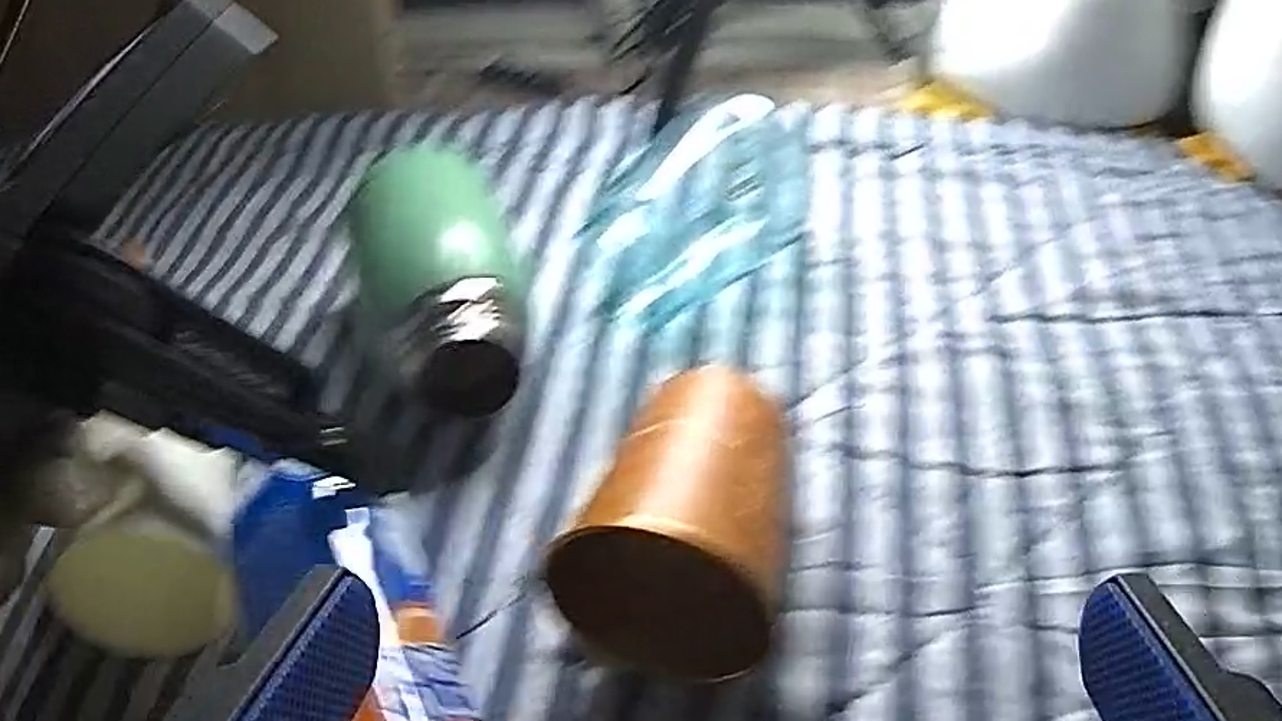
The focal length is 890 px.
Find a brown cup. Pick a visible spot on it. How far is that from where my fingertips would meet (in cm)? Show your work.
Where the fingertips would meet: at (732, 567), depth ≈ 12.9 cm
Brown cup: at (668, 570), depth ≈ 27.4 cm
Ahead = object depth − fingertip depth = 27.4 − 12.9 = 14.5 cm
Right of the fingertips ≈ -1.9 cm
Down from the fingertips ≈ 4.2 cm
Total distance = √(ahead² + right² + down²) = √(14.5² + (-1.9)² + 4.2²) = 15.2 cm
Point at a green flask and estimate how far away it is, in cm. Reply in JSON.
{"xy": [436, 258], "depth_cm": 34.1}
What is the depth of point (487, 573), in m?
0.307
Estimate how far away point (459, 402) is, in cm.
34.3
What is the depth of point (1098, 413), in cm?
33.9
